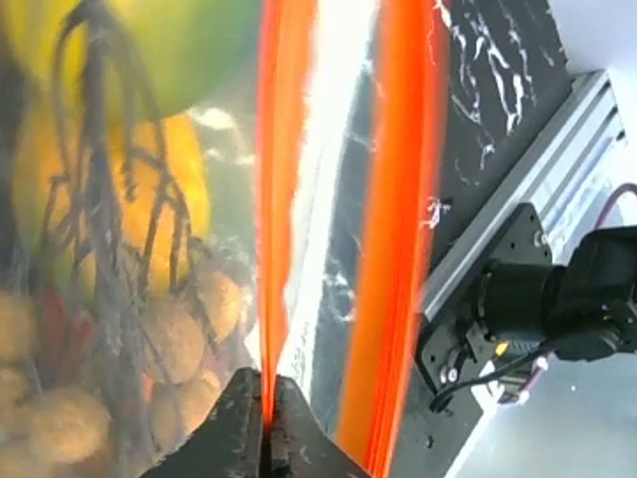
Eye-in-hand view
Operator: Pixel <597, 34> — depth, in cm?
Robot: Maybe 73 cm.
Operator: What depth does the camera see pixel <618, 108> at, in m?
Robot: Its depth is about 0.77 m.
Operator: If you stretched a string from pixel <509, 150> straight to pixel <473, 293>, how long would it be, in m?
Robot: Best guess: 0.14 m.
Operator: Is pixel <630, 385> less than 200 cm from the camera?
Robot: yes
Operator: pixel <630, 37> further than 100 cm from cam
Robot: no
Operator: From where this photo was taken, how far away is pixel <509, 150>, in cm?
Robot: Pixel <509, 150> sits about 62 cm away.
